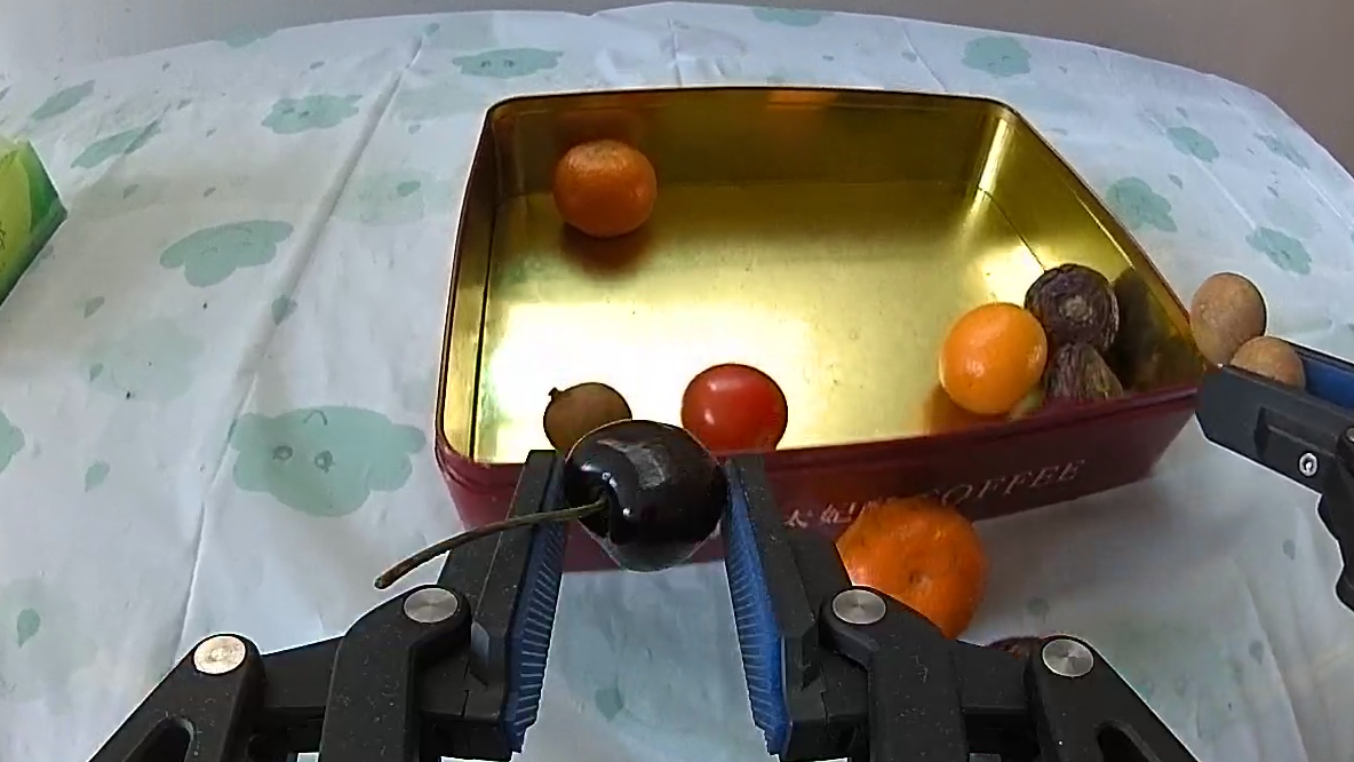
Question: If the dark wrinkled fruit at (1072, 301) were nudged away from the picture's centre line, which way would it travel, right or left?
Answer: right

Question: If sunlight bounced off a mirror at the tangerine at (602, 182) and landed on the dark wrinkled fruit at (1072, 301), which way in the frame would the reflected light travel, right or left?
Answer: right

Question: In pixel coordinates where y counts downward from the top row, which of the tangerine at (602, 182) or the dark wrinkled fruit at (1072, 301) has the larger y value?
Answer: the dark wrinkled fruit

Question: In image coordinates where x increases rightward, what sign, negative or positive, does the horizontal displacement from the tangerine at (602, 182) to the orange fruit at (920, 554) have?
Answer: positive

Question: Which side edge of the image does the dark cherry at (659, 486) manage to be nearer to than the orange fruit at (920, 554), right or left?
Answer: left

